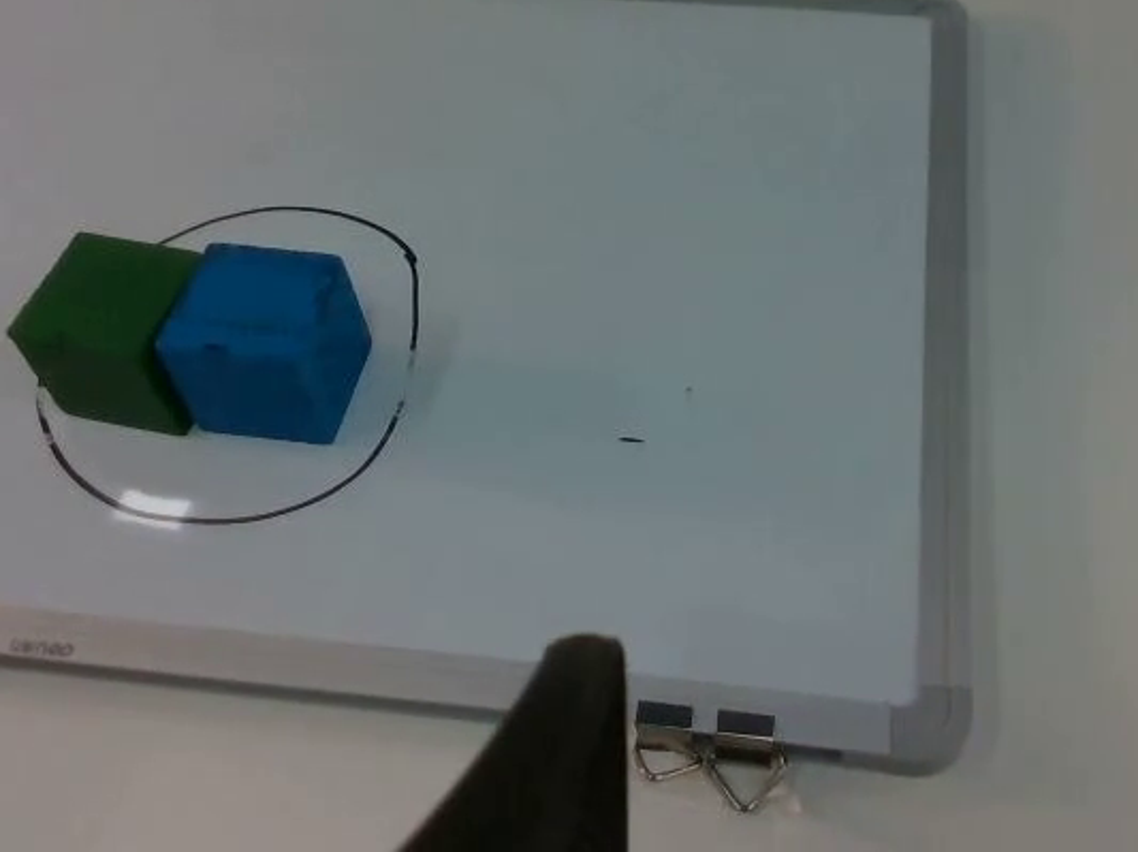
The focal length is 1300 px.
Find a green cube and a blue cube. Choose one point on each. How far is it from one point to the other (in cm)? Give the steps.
Green cube: at (88, 327), depth ~ 43.8 cm
Blue cube: at (263, 344), depth ~ 42.8 cm
Difference across the image ~ 6.1 cm
Depth difference = 43.8 - 42.8 = 1.0 cm
Straight-line distance = sqrt(difference across the image**2 + depth difference**2) = sqrt(6.1**2 + 1.0**2) = 6.2 cm
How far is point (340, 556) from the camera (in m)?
0.43
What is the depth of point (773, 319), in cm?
49.2
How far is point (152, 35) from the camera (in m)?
0.63
